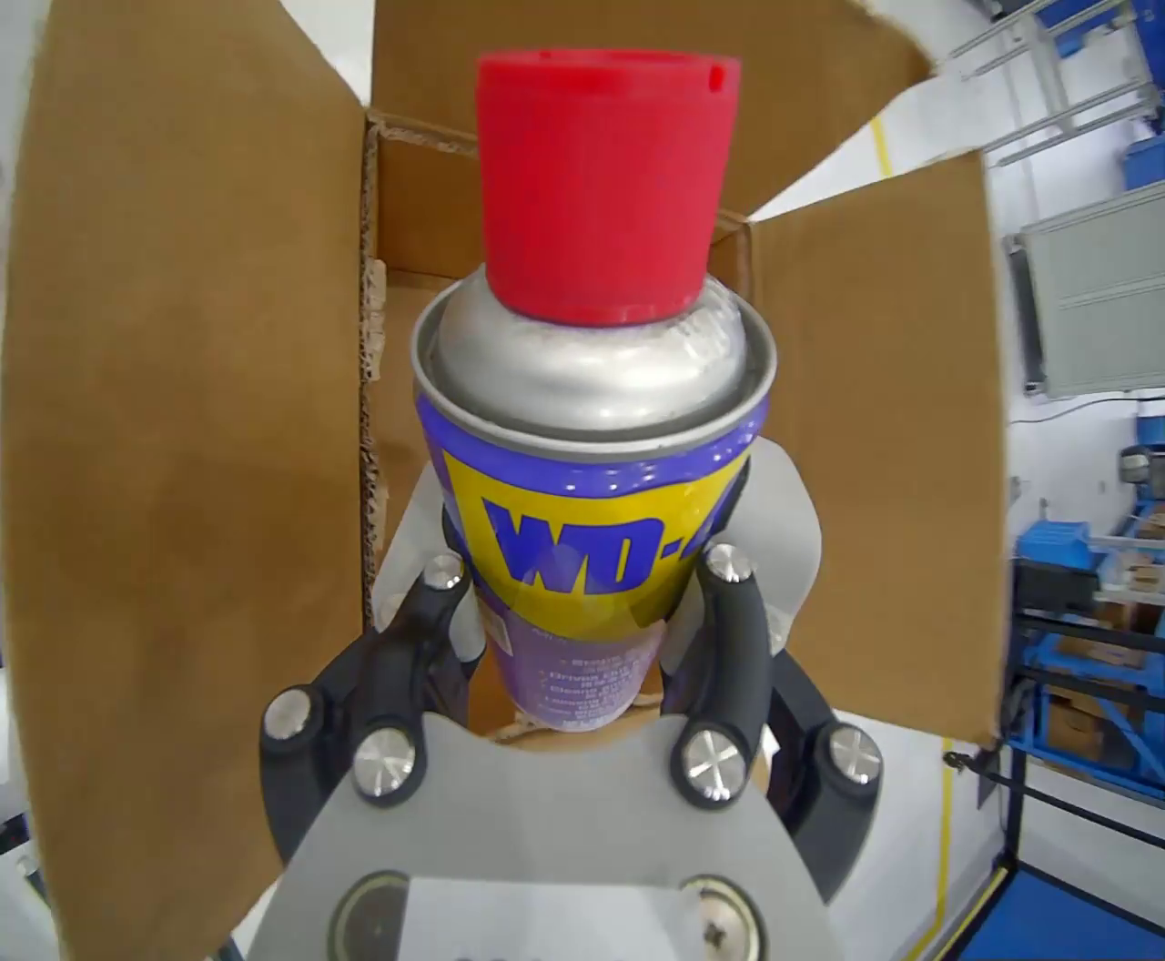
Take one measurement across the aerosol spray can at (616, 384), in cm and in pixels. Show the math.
True size: about 6.0 cm
Endpoints: (416, 404), (774, 369)
Size in the image = sqrt((774 - 416)^2 + (404 - 369)^2) = 360 px
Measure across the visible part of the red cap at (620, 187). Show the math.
True size: about 3.2 cm
Endpoints: (483, 187), (720, 187)
Size in the image = 720 - 483 = 237 px
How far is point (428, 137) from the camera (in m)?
0.20
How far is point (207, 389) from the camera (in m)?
0.12
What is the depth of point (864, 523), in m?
0.23
